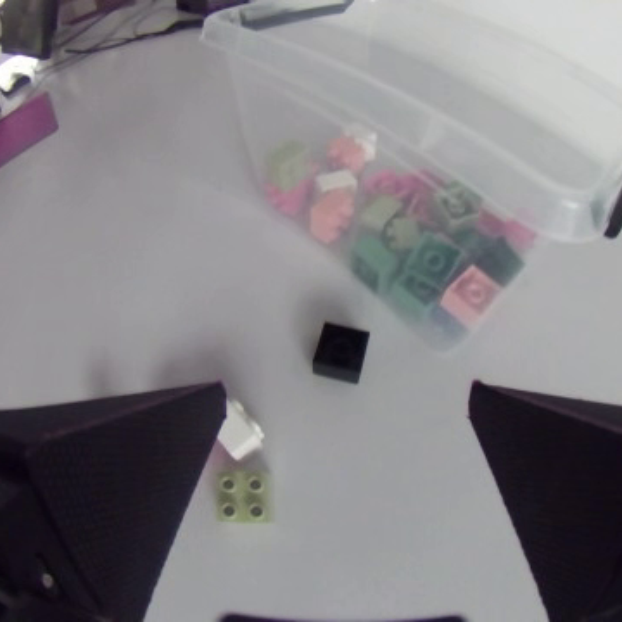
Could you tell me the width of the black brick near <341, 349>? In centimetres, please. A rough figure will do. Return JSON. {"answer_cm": 3}
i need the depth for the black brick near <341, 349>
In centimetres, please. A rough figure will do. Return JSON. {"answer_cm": 26}
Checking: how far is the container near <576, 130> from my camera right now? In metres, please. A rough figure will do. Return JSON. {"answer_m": 0.24}
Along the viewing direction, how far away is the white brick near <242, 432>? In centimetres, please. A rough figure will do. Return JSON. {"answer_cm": 21}
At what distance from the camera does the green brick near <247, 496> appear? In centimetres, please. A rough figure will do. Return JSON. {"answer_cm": 20}
